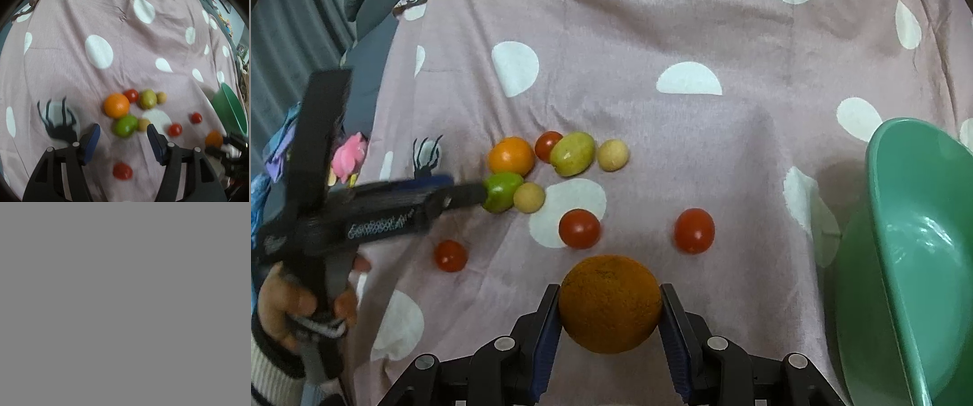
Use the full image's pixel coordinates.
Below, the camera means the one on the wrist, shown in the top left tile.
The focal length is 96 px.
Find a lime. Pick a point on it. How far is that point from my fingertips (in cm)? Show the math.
Where the fingertips would meet: pixel (124, 126), depth ≈ 13.1 cm
Lime: pixel (125, 126), depth ≈ 13.9 cm
Ahead = object depth - fingertip depth = 13.9 - 13.1 = 0.8 cm
Right of the fingertips ≈ 0.2 cm
Down from the fingertips ≈ 0.1 cm
Distance = sqrt(ahead^2 + right^2 + down^2) = sqrt(0.8^2 + 0.2^2 + 0.1^2) = 0.8 cm
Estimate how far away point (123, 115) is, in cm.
15.6
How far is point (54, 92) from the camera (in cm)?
11.1
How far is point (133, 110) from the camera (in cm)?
19.1
